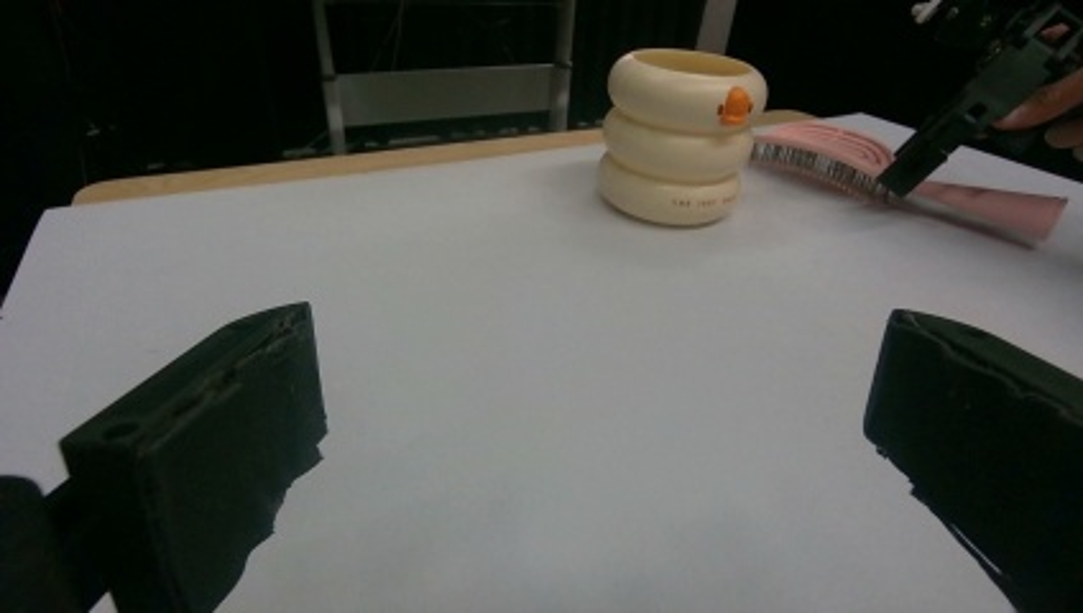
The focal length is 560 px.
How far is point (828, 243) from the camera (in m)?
0.38
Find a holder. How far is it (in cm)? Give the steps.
Pixel: (678, 136)
Edges: (602, 129), (752, 146)
Apparent size = √((752 - 602)² + (146 - 129)²) = 151 px
Real size ≈ 9.9 cm
Distance from the camera = focal length · real size / apparent size = 560 · 9.9 / 151 = 36.7 cm
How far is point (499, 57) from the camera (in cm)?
187.8
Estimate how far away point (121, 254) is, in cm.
31.1
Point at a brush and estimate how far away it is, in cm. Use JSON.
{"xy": [844, 159], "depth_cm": 43.9}
